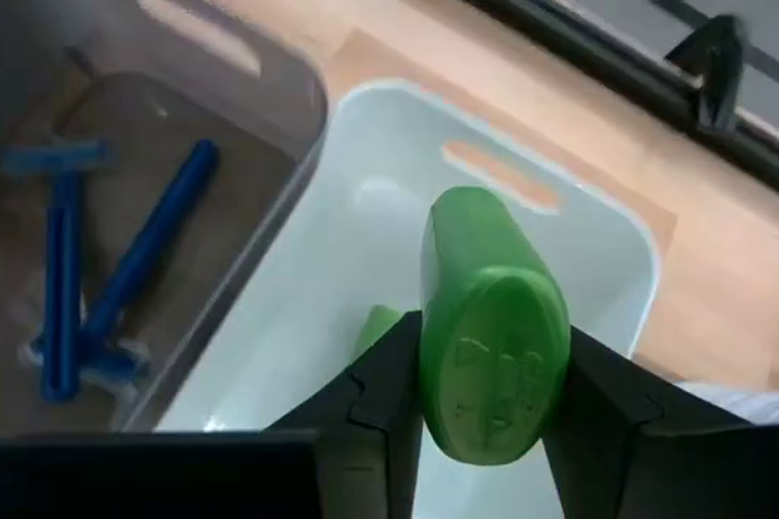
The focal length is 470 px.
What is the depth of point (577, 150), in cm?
27.6
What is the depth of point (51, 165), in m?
0.21
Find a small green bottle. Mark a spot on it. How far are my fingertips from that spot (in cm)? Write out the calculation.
Where the fingertips would meet: pixel (486, 337), depth ≈ 10.9 cm
Small green bottle: pixel (495, 338), depth ≈ 7.5 cm
Ahead = object depth − fingertip depth = 7.5 − 10.9 = -3.4 cm
Right of the fingertips ≈ -0.2 cm
Down from the fingertips ≈ -0.6 cm
Total distance = √(ahead² + right² + down²) = √((-3.4)² + (-0.2)² + (-0.6)²) = 3.5 cm
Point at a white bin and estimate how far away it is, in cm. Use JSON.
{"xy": [338, 267], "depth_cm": 23.3}
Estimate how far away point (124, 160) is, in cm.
22.4
